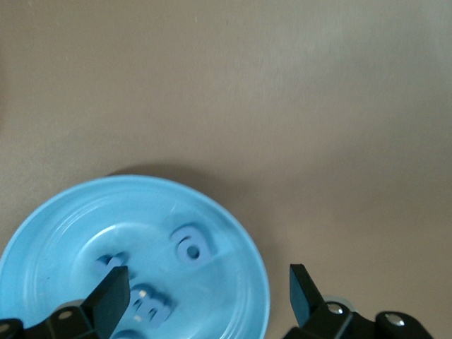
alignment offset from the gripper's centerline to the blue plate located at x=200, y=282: left 1.1 centimetres, then down 3.7 centimetres
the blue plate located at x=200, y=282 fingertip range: 6.5 centimetres
